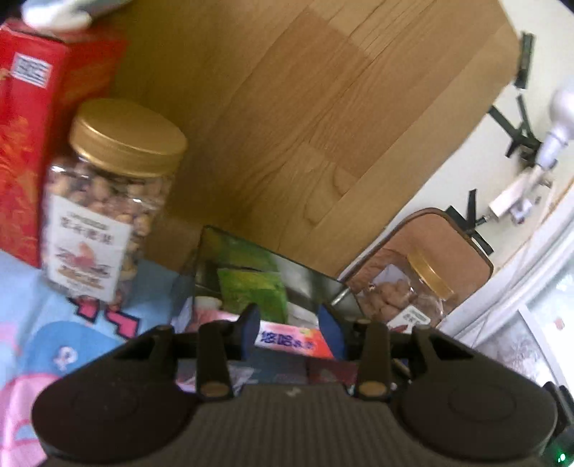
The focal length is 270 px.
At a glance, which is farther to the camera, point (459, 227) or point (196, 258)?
point (459, 227)

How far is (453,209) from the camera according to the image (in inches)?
14.31

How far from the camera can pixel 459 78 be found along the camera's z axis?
0.224 metres

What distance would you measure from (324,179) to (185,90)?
183 millimetres

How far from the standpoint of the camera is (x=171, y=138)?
16.3 centimetres

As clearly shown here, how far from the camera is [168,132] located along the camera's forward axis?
168mm

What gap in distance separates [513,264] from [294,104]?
1.996 feet

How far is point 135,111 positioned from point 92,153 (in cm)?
6.5

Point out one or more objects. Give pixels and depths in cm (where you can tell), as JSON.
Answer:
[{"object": "red gift box", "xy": [25, 144]}, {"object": "cartoon cloth", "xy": [36, 323]}, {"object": "tin", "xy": [251, 244], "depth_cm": 26.9}, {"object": "wooden board", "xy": [305, 126], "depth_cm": 25.7}]

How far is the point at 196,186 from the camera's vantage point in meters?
0.281

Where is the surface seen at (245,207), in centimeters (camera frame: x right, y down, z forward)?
(-5.7, -4.7, 31.4)

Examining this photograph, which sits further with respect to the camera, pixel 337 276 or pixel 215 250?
pixel 337 276

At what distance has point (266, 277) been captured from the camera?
0.816 feet

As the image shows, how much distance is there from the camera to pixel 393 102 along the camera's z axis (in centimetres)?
24.6

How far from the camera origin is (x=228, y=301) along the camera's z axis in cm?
19.4

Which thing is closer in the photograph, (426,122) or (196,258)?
(196,258)

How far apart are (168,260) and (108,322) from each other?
11.0 cm

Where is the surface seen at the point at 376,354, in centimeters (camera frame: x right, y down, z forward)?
(2.6, 3.3, 7.5)
